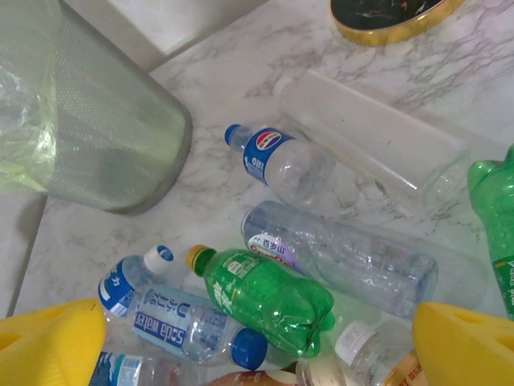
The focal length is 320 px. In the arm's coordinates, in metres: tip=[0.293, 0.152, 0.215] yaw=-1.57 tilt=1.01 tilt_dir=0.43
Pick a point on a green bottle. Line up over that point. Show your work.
Green bottle: pixel (266, 297)
Going straight down, the gripper lands at: (397, 336)
Error right in the picture ≈ -0.089 m
Error up in the picture ≈ 0.030 m
Picture right, in the arm's axes = (cos(yaw), sin(yaw)) = (cos(-1.57), sin(-1.57)) = (0.001, -1.000)
Picture up, in the arm's axes = (-sin(yaw), cos(yaw)) = (1.000, 0.001)
Move = error right * picture right + error up * picture up = -0.089 * (0.001, -1.000) + 0.030 * (1.000, 0.001) = (0.030, 0.089) m
Target = tip + move = (0.293, 0.152) + (0.030, 0.089) = (0.323, 0.241) m
Distance to move = sqrt(0.030^2 + 0.089^2) = 0.094 m
Lined up already (within 0.02 m)? 0.094 >= 0.02, so no
